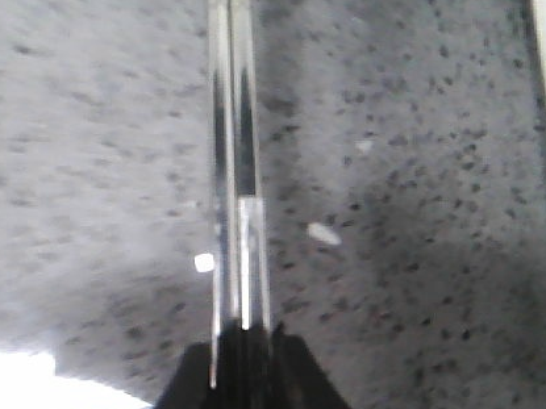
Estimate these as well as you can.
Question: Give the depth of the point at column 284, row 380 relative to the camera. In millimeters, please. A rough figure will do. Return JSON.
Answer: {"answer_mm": 97}

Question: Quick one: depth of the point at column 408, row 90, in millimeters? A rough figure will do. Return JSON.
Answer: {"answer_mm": 150}

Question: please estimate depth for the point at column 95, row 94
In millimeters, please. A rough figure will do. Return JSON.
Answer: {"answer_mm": 147}

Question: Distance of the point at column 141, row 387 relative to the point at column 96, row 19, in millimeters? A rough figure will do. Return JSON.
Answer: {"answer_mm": 85}

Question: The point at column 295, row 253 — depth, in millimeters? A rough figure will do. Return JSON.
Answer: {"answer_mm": 149}

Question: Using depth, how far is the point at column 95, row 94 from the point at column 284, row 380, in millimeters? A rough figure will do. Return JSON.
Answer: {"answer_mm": 83}

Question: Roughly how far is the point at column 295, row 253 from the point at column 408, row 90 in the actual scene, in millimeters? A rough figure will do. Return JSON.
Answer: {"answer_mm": 45}

